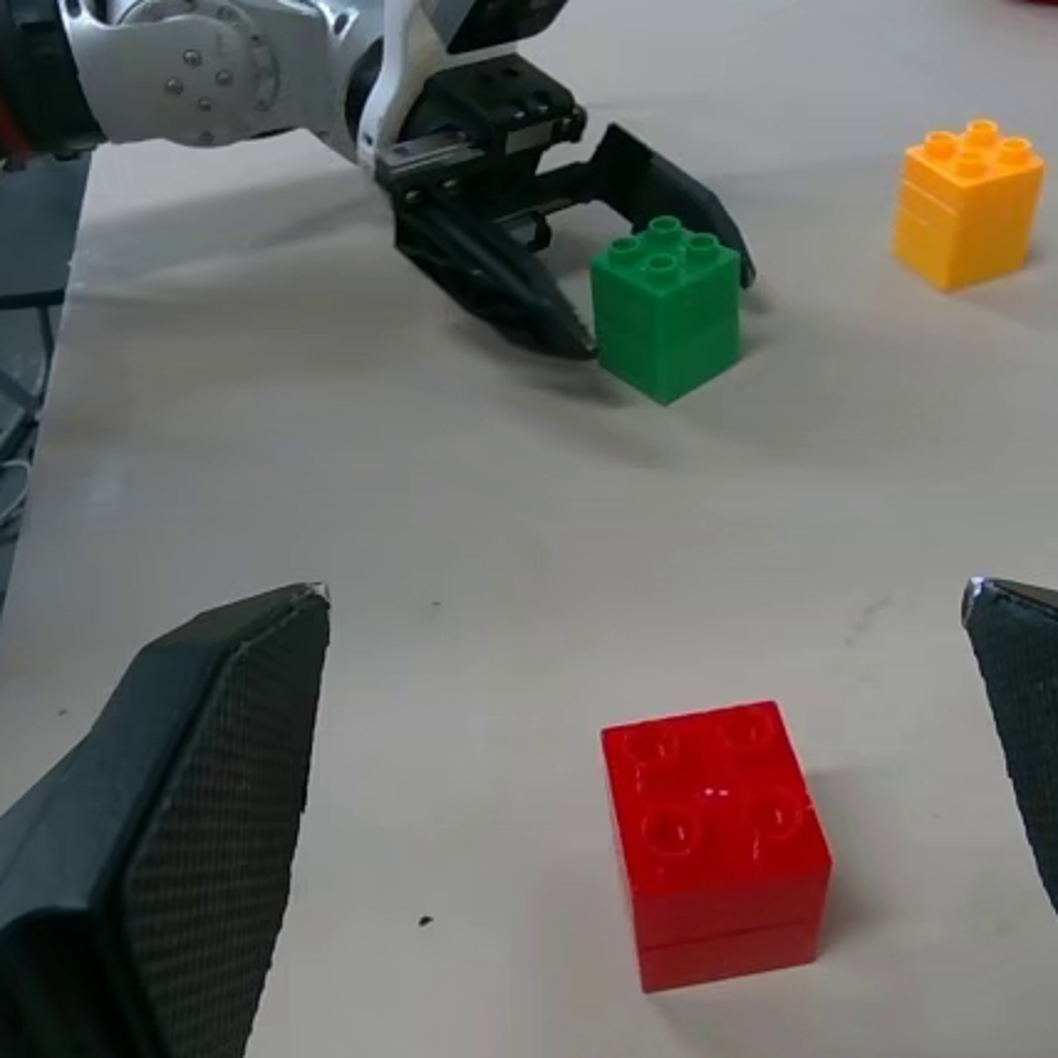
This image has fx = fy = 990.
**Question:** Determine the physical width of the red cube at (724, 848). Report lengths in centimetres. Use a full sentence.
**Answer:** The real width of the red cube at (724, 848) is roughly 3.0 centimeters.

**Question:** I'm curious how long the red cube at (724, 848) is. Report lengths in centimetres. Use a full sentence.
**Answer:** Physically, the red cube at (724, 848) is about 4.4 centimeters in length.

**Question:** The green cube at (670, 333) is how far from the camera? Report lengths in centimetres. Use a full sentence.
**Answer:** The estimated depth of the green cube at (670, 333) from the camera is 26.7 centimeters.

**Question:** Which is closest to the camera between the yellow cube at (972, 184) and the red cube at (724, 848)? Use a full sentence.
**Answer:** The yellow cube at (972, 184) and the red cube at (724, 848) differ in depth, and the closer of them is the red cube.

